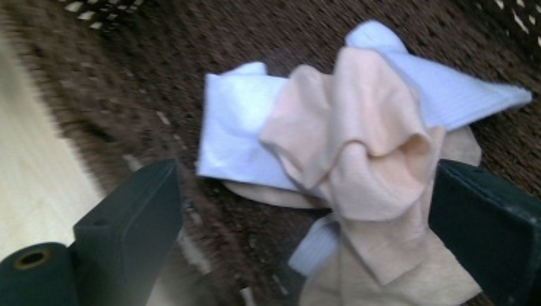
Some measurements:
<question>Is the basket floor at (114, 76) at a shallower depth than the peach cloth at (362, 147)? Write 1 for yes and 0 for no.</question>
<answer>0</answer>
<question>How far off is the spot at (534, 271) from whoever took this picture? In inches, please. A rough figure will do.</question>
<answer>That's 2 inches.</answer>
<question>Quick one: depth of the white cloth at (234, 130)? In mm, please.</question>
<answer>215 millimetres, roughly.</answer>
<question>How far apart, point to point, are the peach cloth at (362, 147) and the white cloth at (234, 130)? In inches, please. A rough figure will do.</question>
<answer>Just about 3 inches.</answer>
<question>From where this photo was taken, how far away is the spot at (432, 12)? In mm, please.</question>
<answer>Close to 236 millimetres.</answer>
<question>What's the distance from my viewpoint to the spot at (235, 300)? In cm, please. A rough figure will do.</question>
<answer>I'd estimate 15 centimetres.</answer>
